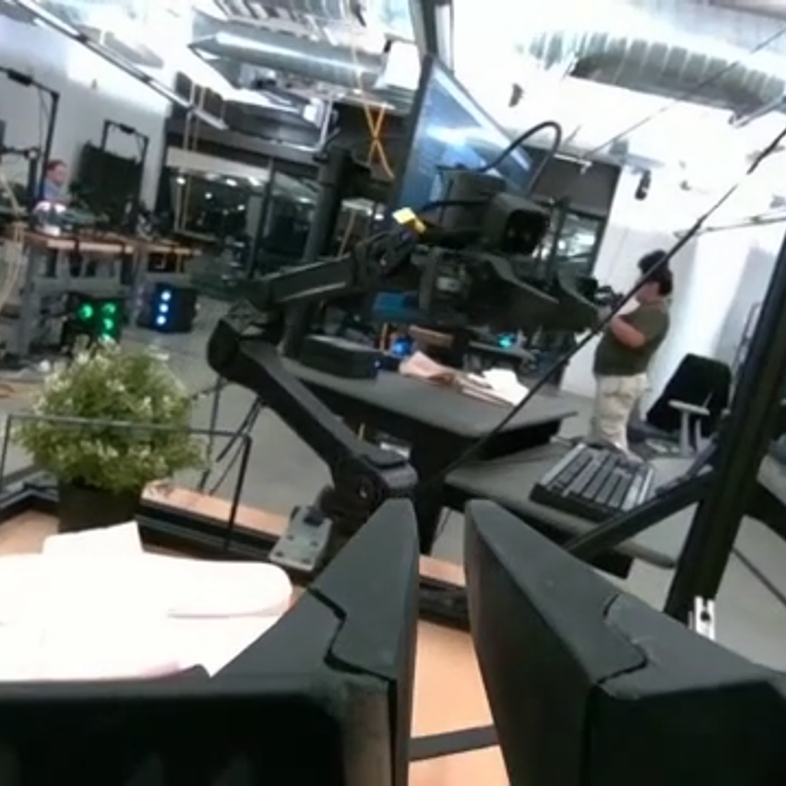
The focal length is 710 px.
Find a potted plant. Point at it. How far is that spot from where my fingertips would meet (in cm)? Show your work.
Where the fingertips would meet: pixel (438, 523), depth ≈ 11.0 cm
Potted plant: pixel (108, 459), depth ≈ 65.1 cm
Ahead = object depth − fingertip depth = 65.1 − 11.0 = 54.1 cm
Right of the fingertips ≈ -25.4 cm
Down from the fingertips ≈ 3.6 cm
Straight-line distance = √(ahead² + right² + down²) = √(54.1² + (-25.4)² + 3.6²) = 59.9 cm
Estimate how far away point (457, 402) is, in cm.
129.0
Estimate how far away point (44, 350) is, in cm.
476.9
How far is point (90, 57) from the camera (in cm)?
523.2
